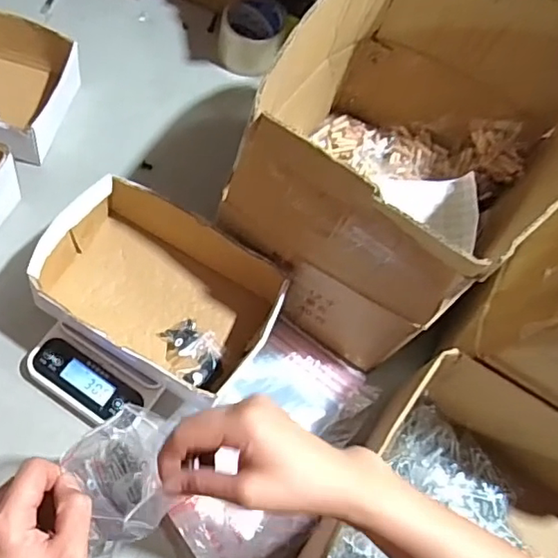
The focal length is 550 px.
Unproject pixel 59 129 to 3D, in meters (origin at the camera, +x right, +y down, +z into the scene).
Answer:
(-0.300, -0.198, 0.743)

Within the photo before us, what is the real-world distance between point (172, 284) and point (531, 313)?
0.35 meters

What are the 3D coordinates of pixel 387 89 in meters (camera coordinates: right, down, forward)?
(0.124, -0.232, 0.823)

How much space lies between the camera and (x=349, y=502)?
14.63 inches

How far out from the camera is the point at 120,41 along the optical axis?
2.818ft

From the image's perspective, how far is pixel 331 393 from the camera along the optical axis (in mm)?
658

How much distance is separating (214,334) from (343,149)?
334mm

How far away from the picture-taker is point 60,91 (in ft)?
2.38

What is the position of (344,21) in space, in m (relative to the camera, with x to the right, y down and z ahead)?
(0.058, -0.271, 0.699)

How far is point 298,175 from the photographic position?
1.772ft

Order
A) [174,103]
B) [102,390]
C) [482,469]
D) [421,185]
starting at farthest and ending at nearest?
[174,103], [421,185], [482,469], [102,390]

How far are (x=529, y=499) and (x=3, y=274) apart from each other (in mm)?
654

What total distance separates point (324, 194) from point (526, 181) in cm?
29.6

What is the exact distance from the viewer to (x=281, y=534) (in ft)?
1.82

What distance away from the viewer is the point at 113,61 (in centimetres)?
83.5

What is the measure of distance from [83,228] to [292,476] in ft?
1.35

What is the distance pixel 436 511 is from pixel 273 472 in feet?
0.41

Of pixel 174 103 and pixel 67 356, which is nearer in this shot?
pixel 67 356

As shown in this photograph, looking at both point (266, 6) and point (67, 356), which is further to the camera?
point (266, 6)

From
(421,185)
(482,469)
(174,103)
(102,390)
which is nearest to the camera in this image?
(102,390)

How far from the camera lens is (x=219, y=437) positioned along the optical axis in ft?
1.17

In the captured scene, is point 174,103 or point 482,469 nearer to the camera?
point 482,469

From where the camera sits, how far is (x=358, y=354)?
2.230 ft
